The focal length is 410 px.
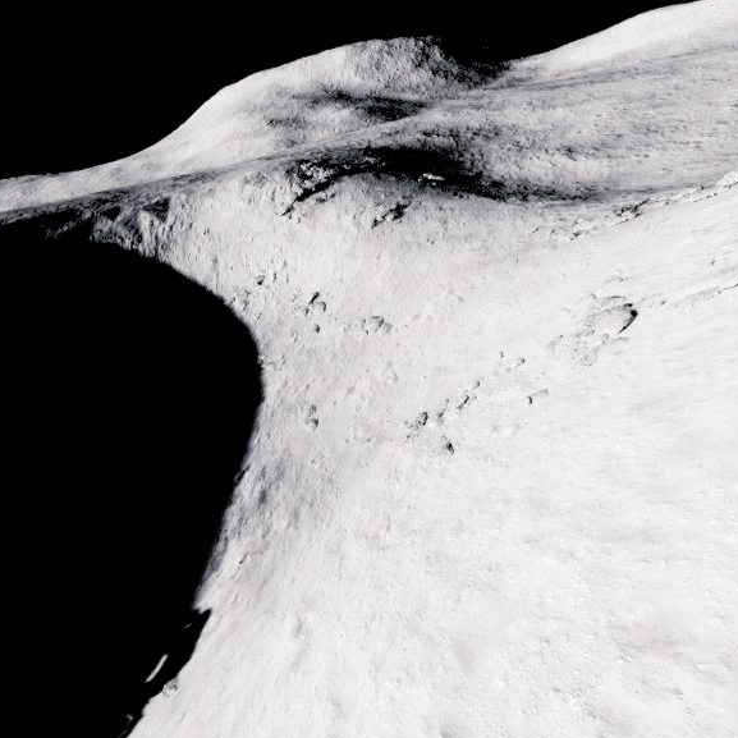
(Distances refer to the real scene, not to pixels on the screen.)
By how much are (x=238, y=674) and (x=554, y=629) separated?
9614 mm

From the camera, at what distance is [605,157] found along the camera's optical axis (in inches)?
2100

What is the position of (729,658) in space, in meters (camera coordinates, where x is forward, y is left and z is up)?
(4.77, -4.12, -3.31)

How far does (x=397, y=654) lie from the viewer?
8.89m

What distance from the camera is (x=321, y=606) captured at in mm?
12574

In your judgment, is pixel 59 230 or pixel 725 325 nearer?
pixel 725 325

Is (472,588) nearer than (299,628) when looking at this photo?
Yes

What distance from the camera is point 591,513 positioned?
27.9ft

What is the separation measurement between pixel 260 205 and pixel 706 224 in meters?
48.8

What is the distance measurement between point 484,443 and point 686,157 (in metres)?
50.1

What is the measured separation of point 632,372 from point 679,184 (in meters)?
31.1

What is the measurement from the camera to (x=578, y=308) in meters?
18.9

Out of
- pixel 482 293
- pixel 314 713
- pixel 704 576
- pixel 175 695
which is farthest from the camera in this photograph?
pixel 482 293

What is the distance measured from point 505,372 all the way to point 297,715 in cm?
1465

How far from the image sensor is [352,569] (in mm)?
13509

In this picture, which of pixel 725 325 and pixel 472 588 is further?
pixel 725 325

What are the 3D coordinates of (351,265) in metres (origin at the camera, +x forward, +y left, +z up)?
(44.09, 1.97, 11.12)

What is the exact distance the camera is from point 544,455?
461 inches

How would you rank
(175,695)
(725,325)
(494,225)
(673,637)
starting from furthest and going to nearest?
(494,225) → (175,695) → (725,325) → (673,637)

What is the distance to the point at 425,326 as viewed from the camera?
99.6 ft

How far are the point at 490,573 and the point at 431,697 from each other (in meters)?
2.81

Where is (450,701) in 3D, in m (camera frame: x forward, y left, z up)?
(6.85, -1.37, -5.60)

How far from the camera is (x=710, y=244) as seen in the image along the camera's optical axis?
598 inches
